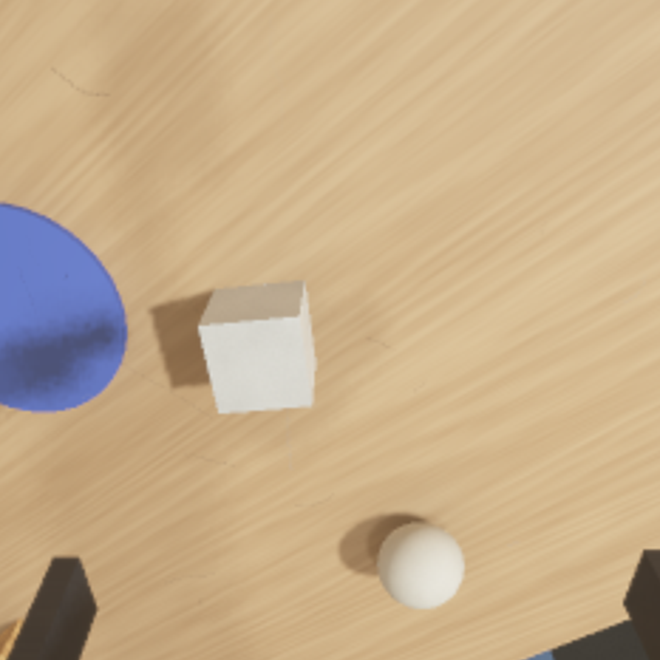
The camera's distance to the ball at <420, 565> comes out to 26.8 cm.
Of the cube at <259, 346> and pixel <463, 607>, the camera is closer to the cube at <259, 346>.
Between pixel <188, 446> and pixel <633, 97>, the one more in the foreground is pixel <633, 97>.
